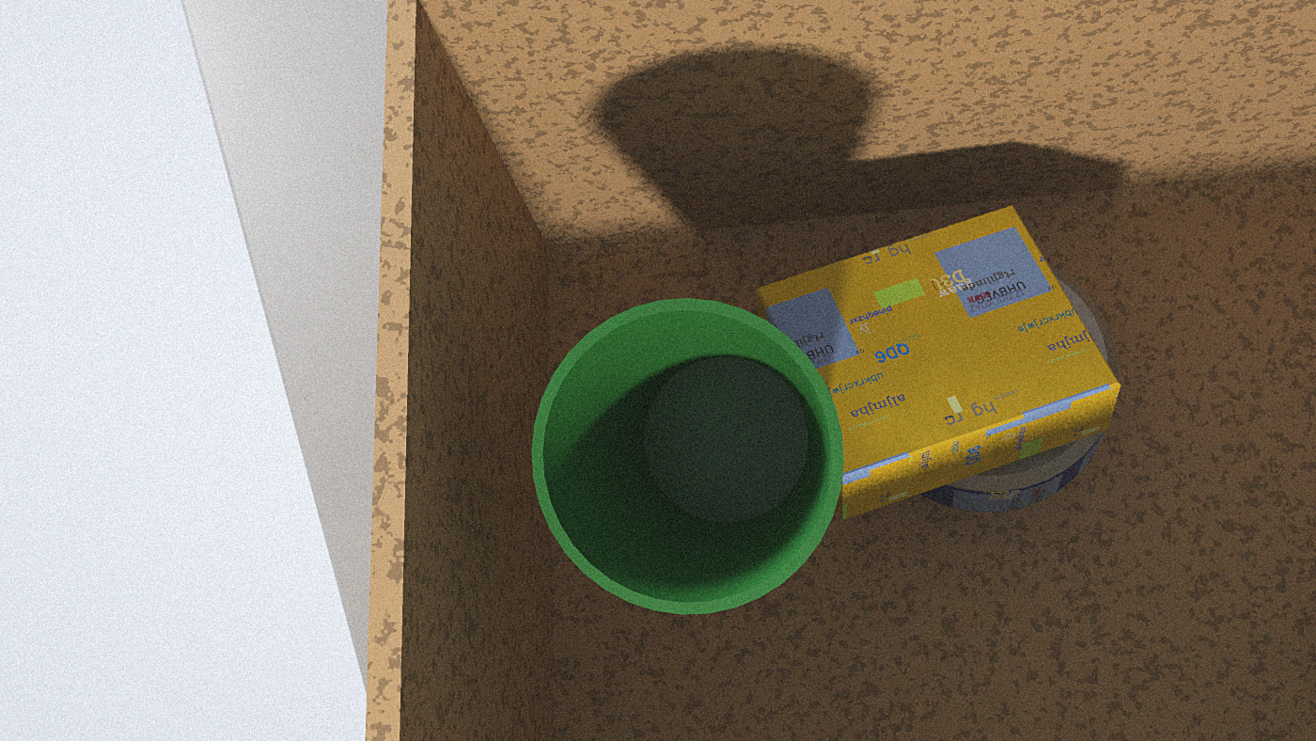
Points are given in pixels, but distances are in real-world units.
Can you estimate how far the spot at pixel (413, 113) is from the spot at pixel (170, 501)? No need to be exact.
Answer: 1031 mm
Guess how far the box @ (945, 356) is from the lens. No need to be exact.
Answer: 452 mm
Find the depth of the cup @ (687, 456). No need to be exact.
Answer: 447 mm
Tell me the distance between the camera and the spot at pixel (917, 351). No need to be exact.
Answer: 454 mm
Depth estimate for the spot at pixel (1207, 396), please. No need to be exact.
Answer: 511 mm
Depth to the spot at pixel (413, 113), please. No need to be exact.
Answer: 401 mm
What's the camera depth reading for the spot at pixel (1089, 94)? No need to be exact.
Answer: 479 mm
From this vantage point, how far off is the spot at pixel (1290, 735)? No need to be exact.
Answer: 470 mm
